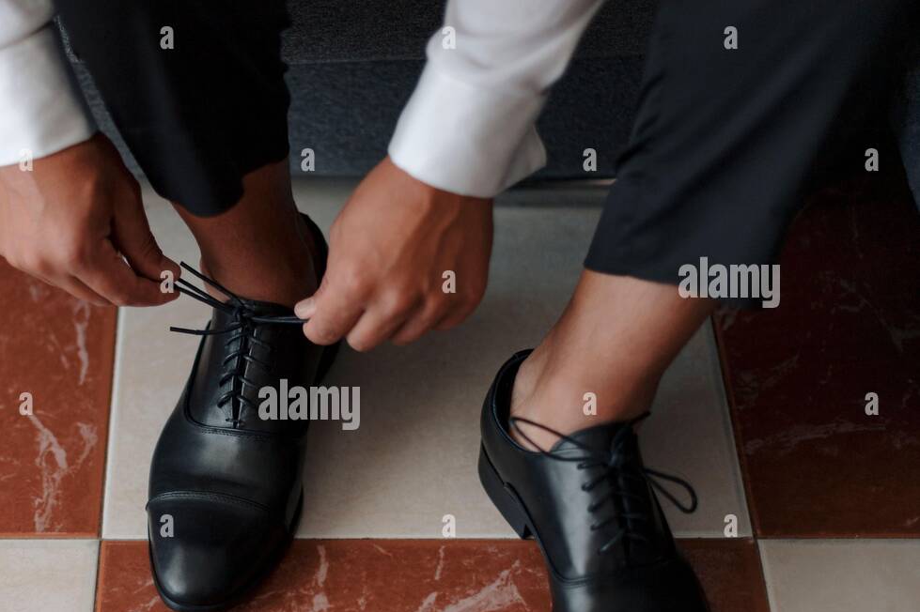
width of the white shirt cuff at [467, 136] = 7.9cm
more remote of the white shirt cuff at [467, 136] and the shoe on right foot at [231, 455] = the shoe on right foot
